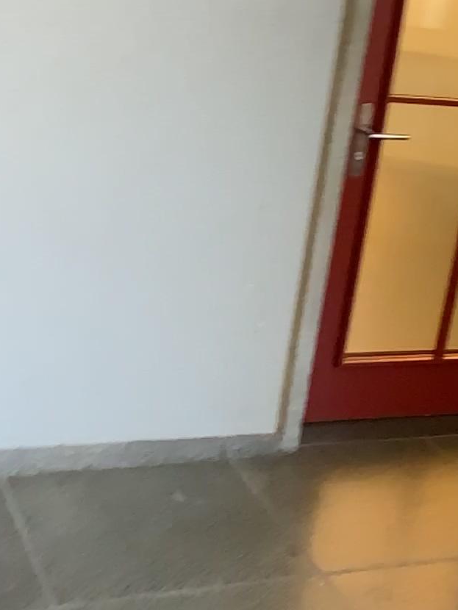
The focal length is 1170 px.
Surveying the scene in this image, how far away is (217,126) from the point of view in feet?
10.5

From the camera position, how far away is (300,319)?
11.6 feet

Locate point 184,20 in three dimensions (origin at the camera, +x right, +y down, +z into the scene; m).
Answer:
(-0.12, -0.75, 3.06)

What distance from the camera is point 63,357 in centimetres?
329

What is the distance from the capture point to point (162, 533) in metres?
3.12

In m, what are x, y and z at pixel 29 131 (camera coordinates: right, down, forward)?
(-0.51, -0.45, 3.02)

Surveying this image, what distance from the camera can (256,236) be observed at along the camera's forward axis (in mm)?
3383

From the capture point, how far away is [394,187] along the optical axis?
3682mm

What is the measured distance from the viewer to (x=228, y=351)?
3489 mm

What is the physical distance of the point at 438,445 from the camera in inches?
152

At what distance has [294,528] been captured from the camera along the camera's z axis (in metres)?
3.24

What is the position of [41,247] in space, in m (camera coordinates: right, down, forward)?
(-0.50, -0.15, 3.15)
